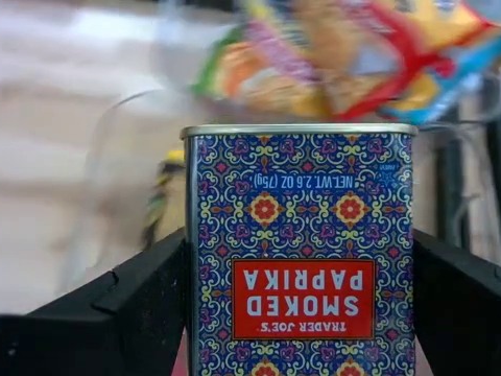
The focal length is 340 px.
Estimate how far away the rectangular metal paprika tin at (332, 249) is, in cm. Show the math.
Actual size ≈ 5.8 cm
Opposite edges: (190, 249), (412, 249)
Size in the image = 412 - 190 = 222 px
Distance = focal length × actual size / size in the image = 340 × 5.8 / 222 = 8.9 cm
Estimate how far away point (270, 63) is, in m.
0.254
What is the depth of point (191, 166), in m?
0.090
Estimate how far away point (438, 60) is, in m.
0.234
